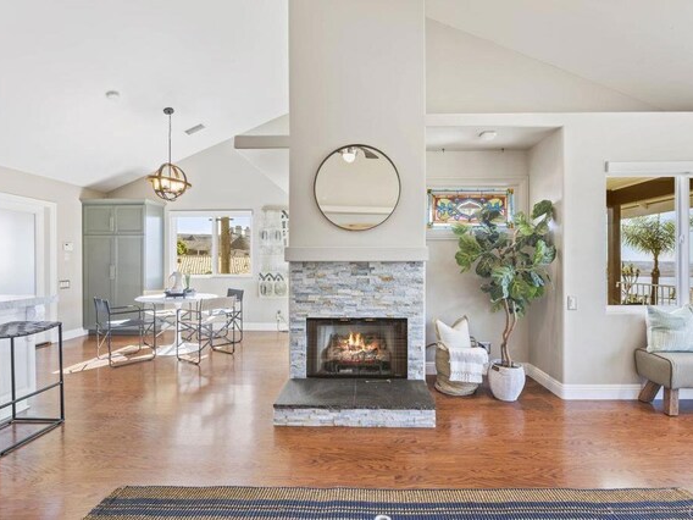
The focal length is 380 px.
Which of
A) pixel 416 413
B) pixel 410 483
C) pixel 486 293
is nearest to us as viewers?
pixel 410 483

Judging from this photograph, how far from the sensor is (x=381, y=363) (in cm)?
352

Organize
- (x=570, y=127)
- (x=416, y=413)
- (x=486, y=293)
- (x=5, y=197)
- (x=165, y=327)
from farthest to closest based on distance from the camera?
1. (x=165, y=327)
2. (x=5, y=197)
3. (x=486, y=293)
4. (x=570, y=127)
5. (x=416, y=413)

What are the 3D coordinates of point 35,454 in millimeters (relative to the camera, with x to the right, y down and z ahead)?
(-2123, 1333, 2662)

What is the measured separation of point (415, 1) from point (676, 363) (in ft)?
12.5

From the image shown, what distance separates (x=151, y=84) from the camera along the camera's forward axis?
4620 mm

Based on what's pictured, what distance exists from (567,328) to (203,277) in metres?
5.83

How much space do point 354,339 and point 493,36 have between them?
3468 millimetres

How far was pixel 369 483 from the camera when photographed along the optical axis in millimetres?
2245

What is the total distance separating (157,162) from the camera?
21.5 feet

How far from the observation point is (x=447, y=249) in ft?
14.1

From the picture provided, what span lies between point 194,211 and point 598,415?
6538 mm

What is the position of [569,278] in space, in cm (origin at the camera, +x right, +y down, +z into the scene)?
(211, 18, 353)

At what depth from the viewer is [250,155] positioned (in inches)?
256

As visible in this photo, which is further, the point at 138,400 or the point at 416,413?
the point at 138,400

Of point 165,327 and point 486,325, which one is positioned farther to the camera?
point 165,327

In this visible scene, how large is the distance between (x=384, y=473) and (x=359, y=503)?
13.1 inches

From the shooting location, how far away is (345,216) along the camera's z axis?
345 cm

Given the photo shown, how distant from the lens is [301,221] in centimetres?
348

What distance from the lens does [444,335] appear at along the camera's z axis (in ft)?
12.4

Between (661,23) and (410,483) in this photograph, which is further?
(661,23)

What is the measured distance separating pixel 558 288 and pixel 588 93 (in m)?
2.13

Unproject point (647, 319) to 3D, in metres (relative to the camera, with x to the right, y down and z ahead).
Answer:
(2.78, 0.55, 3.42)
